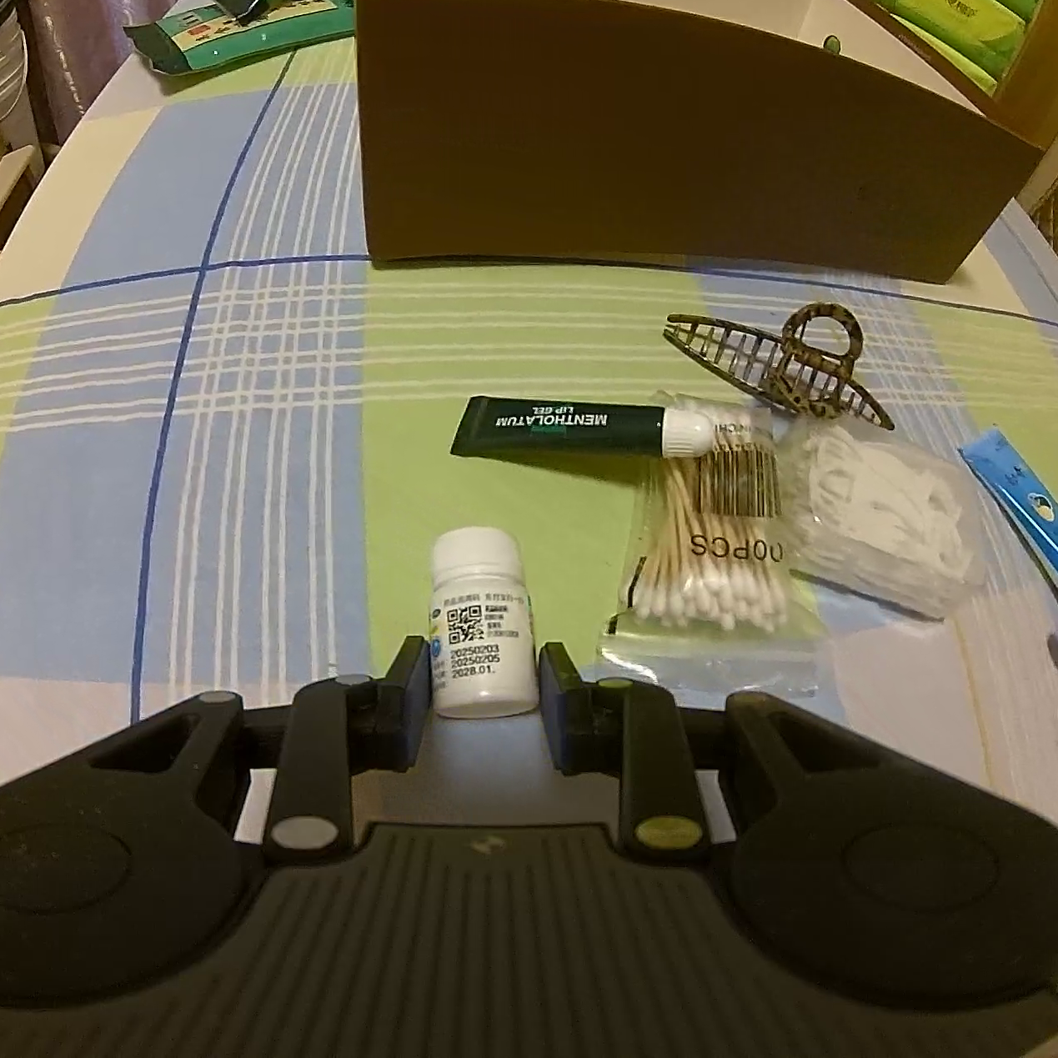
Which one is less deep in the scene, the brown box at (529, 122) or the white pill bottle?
The white pill bottle

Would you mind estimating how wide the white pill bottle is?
2.5 cm

